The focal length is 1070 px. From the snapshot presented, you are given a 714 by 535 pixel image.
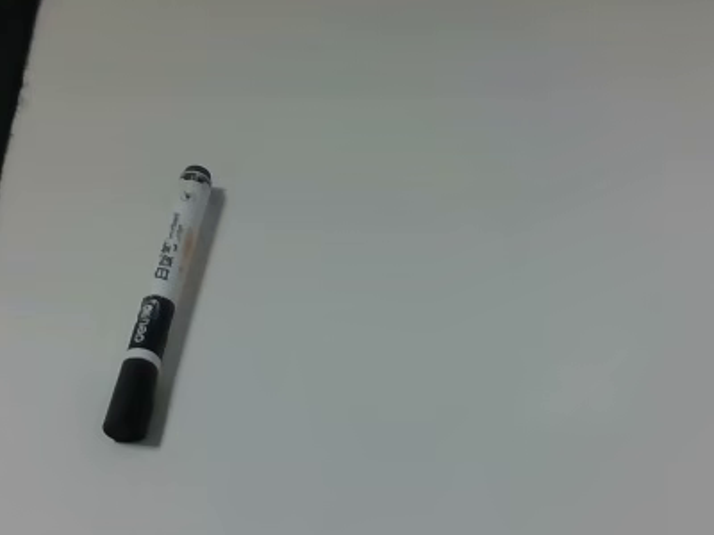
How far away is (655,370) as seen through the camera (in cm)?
43.6

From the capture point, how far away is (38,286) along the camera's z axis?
461 mm

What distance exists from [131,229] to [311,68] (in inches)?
5.35

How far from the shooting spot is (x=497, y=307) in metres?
0.456

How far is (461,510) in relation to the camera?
39.4cm

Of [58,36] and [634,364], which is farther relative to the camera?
[58,36]

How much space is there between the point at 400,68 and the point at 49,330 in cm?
22.6

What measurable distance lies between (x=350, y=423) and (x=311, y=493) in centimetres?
3.4

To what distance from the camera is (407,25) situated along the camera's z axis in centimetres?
57.8

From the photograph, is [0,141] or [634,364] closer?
[634,364]

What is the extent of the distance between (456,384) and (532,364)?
0.033m

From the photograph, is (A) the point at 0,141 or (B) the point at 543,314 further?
(A) the point at 0,141

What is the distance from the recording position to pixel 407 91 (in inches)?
21.44

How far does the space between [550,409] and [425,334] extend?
6.0 cm

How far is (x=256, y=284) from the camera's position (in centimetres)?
46.3

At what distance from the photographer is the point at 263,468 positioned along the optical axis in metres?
0.404

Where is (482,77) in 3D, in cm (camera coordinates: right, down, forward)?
(6.3, -9.5, 55.2)

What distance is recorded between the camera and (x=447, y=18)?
1.910 ft

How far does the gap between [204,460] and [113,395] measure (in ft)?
0.146

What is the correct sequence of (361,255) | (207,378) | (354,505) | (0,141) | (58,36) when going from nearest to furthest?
(354,505) → (207,378) → (361,255) → (0,141) → (58,36)

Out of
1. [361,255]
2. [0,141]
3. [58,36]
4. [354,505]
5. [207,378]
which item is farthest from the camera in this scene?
[58,36]

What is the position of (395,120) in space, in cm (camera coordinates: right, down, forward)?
(1.9, -7.2, 53.1)

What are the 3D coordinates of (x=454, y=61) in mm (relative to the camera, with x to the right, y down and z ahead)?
(49, -105, 560)
